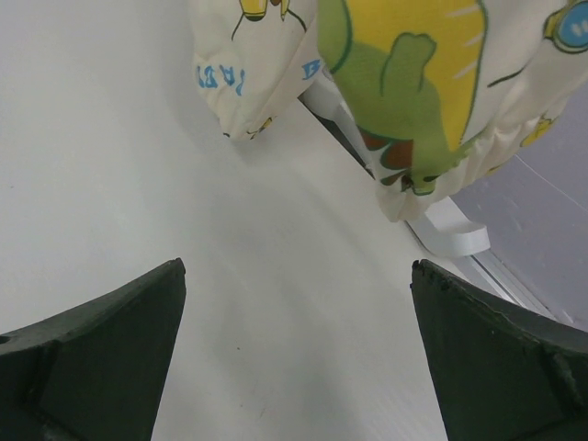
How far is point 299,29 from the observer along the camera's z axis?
0.184 metres

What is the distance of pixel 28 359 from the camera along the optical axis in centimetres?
6.5

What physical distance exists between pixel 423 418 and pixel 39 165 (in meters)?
0.273

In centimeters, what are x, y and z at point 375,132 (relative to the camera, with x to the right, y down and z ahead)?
(1.8, -2.0, 8.8)

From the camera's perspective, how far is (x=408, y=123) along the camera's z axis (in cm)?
8.5

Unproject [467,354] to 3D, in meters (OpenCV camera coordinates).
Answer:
(0.044, 0.034, 0.100)

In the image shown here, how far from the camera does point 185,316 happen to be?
0.216 meters

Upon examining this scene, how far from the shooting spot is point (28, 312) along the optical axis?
0.660 feet

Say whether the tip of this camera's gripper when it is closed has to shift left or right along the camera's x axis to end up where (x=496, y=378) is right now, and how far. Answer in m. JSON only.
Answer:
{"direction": "right", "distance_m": 0.043}

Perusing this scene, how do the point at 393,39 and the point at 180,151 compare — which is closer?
the point at 393,39

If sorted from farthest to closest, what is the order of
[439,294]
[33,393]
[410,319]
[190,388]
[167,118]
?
[167,118] > [410,319] > [190,388] > [439,294] > [33,393]

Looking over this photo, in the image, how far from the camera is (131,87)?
12.05 inches

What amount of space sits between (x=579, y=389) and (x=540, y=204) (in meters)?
0.276

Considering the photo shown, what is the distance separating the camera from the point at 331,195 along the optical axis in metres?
0.286

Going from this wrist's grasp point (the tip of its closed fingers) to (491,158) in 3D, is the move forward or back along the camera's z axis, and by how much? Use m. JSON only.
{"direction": "back", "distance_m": 0.029}

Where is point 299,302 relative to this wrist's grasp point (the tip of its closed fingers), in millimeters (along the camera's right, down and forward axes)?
(2, 31, 85)

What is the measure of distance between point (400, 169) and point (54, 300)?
0.194 m

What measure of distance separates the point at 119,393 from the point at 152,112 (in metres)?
0.243

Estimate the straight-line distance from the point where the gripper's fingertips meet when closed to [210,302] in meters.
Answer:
0.092

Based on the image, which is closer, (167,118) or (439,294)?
(439,294)

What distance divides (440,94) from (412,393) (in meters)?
0.186

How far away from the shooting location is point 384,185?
10.6cm

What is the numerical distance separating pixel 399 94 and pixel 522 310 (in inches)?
2.38

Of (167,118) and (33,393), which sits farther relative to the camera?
(167,118)

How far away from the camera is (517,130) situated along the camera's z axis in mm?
114

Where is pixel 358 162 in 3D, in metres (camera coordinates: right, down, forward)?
(0.052, -0.046, 0.315)

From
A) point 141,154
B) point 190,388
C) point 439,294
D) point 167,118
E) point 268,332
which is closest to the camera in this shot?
point 439,294
